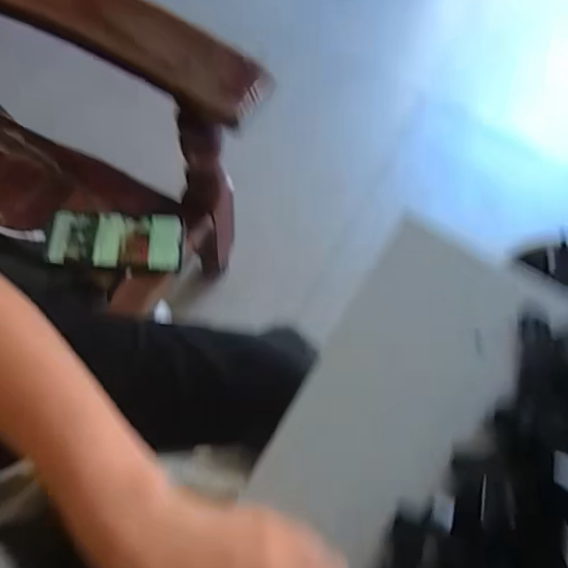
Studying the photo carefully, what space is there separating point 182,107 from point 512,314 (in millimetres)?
365

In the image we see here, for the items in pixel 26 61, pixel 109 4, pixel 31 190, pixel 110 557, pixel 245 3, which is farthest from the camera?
pixel 245 3

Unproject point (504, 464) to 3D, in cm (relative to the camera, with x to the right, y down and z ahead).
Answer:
(14.1, 11.5, 30.6)

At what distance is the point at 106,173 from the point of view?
0.71 m

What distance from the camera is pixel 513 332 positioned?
1.162 ft

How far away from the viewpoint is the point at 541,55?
82.55 inches

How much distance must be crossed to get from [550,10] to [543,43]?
0.13 meters

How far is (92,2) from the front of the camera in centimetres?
50.0

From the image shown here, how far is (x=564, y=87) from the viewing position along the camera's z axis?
82.92 inches

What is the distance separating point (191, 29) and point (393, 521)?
48.2 centimetres

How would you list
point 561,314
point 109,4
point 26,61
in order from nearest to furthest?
point 561,314 → point 109,4 → point 26,61

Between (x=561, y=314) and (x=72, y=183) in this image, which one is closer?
(x=561, y=314)

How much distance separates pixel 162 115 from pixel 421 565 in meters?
0.99

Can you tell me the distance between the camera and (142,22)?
0.49 metres

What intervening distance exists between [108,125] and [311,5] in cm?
134.5

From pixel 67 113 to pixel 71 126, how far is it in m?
0.03

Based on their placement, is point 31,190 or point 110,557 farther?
point 31,190

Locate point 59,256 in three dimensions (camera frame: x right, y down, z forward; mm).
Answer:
(-278, -34, 595)

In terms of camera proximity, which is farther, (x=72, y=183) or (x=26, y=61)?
(x=26, y=61)

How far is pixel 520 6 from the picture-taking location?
206.2 centimetres

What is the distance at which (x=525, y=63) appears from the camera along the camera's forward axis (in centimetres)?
208.5

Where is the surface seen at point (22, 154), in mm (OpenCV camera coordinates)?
(-392, -194, 717)

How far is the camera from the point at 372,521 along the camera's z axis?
0.30 metres
